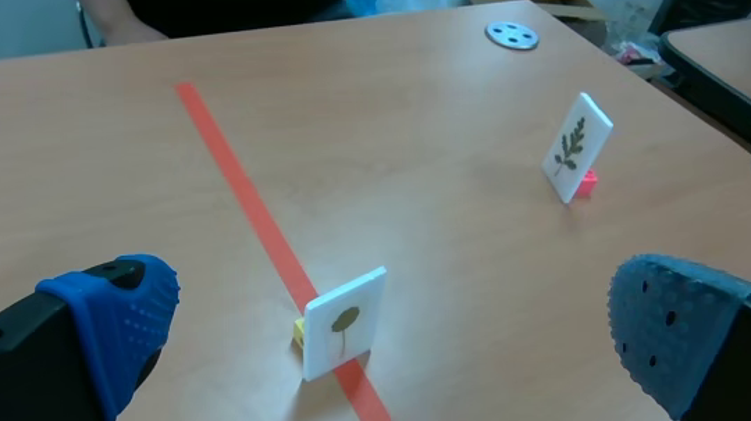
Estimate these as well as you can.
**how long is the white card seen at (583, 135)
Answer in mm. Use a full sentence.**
The longest side of the white card seen at (583, 135) is approximately 87 mm.

